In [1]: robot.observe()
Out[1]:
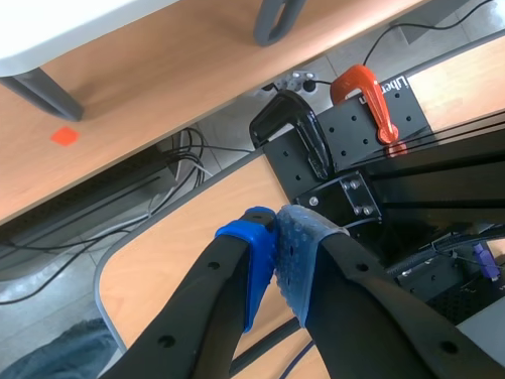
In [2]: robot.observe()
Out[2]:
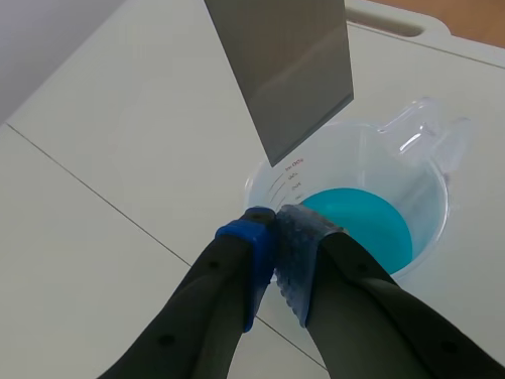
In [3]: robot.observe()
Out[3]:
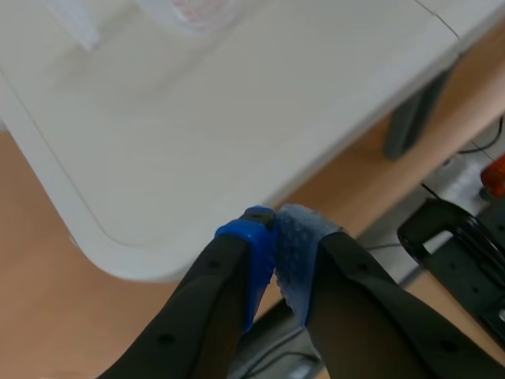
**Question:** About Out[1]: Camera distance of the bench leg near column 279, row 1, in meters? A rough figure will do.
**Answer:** That's 0.37 m.

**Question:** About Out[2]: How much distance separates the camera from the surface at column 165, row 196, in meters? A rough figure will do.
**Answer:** The depth is 0.33 m.

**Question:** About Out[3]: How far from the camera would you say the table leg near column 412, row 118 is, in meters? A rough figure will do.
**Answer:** Close to 0.37 m.

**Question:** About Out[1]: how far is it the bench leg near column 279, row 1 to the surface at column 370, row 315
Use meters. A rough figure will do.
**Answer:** Around 0.35 m, point to point.

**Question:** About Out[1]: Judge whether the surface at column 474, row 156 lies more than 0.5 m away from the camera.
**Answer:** nope

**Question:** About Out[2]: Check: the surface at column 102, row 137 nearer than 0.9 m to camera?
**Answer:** yep

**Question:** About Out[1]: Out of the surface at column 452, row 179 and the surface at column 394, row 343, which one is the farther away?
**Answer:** The surface at column 452, row 179 lies farther out.

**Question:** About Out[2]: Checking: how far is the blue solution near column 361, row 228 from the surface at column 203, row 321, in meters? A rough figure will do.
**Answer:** It comes to 0.19 m.

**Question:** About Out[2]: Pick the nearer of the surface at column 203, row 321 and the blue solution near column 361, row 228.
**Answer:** The surface at column 203, row 321 is in front.

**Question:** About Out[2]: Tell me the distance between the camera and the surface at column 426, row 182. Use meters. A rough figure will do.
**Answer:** Its depth is about 0.21 m.

